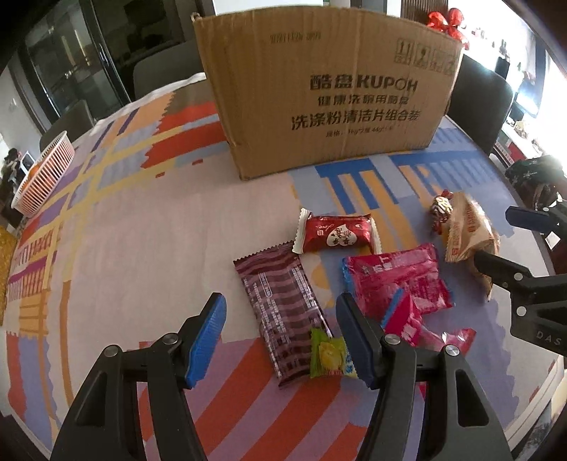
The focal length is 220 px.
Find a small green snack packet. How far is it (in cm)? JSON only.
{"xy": [331, 359], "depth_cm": 10.3}
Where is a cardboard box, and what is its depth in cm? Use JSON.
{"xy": [310, 85], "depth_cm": 12.5}
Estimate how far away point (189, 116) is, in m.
0.293
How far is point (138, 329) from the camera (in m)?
0.141
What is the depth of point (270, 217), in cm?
17.9
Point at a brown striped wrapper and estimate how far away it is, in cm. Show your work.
Pixel: (286, 307)
Opposite edges: (258, 323), (317, 300)
Size in the image = sqrt((317 - 258)^2 + (323 - 300)^2) = 63 px
True size: about 4.1 cm
Distance from the camera = focal length * true size / size in the image = 220 * 4.1 / 63 = 14.3 cm
